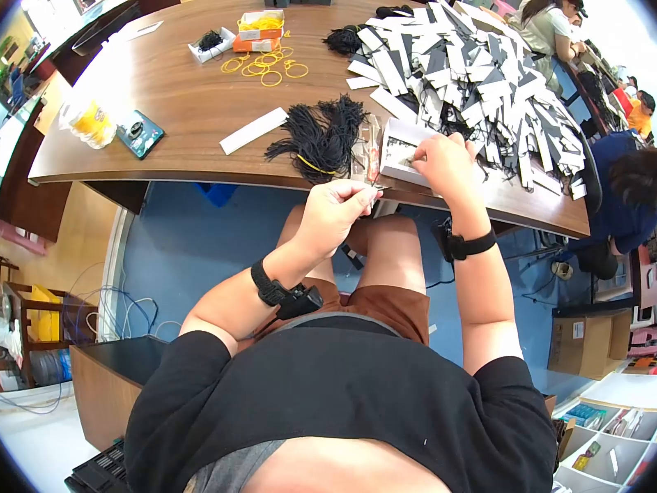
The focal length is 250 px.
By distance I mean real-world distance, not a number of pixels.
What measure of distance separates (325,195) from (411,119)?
26.4 centimetres

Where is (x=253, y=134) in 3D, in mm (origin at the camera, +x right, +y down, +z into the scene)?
(-127, -189, 387)

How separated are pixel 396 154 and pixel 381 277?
0.258 meters

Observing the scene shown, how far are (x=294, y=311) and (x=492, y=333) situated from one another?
0.296 m

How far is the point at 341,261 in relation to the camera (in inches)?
43.75

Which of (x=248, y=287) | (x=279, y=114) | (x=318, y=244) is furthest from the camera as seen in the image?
(x=279, y=114)

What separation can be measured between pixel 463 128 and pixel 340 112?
0.240m

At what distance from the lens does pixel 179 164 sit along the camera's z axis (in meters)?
0.375

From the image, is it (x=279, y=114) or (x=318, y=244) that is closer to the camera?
(x=318, y=244)

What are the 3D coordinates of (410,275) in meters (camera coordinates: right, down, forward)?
(0.177, 0.063, 0.530)

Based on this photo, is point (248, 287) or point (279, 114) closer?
point (248, 287)

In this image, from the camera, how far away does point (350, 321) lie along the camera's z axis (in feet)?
1.545

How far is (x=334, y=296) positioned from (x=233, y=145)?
0.374 meters

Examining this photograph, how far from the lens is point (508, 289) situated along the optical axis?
300 millimetres

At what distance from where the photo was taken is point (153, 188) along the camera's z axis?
1085 millimetres

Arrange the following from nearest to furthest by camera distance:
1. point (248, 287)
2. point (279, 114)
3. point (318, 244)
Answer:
point (318, 244) < point (248, 287) < point (279, 114)

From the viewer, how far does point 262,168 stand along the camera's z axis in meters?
0.382

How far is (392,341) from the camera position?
0.283m

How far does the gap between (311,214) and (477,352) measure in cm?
30.3

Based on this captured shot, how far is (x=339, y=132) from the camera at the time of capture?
0.384 metres

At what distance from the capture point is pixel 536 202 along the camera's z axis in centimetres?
41.8

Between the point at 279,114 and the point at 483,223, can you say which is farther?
the point at 279,114

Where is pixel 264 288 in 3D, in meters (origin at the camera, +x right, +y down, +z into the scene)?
(-0.081, 0.054, 0.314)
